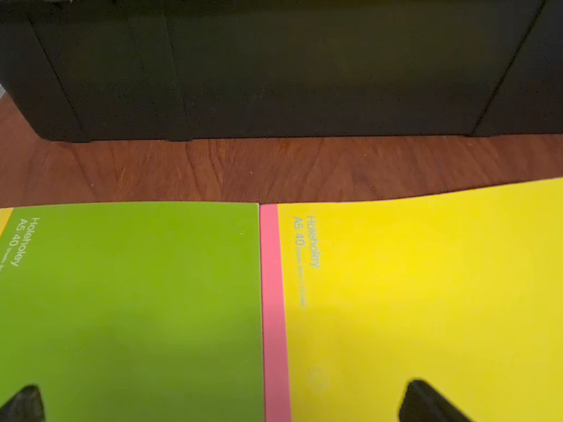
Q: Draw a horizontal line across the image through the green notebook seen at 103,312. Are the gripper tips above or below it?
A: The gripper tips appear below the green notebook seen at 103,312 in the image.
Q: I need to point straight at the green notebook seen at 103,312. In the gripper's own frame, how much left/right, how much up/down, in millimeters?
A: Move the gripper 58 millimeters left and 38 millimeters down.
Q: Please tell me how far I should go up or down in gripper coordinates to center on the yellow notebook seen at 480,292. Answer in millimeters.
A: It's 21 millimeters down.
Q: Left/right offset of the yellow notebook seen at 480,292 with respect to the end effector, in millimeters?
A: From here, 108 millimeters right.
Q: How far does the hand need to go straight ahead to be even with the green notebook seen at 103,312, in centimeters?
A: Close to 6.4 centimeters.
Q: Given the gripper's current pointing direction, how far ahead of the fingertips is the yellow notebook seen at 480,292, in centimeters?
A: Still 5.8 centimeters.
